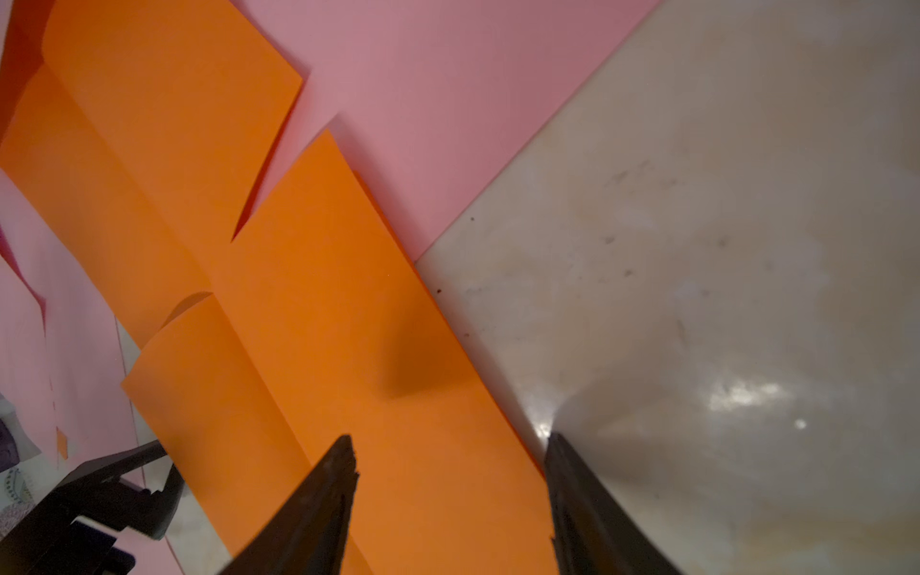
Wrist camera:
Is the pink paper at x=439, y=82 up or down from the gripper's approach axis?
up

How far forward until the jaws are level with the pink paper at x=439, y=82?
1.4 inches

